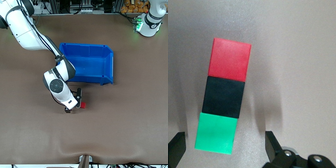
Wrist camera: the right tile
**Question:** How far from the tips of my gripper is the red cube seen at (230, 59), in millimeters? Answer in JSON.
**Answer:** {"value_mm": 95}

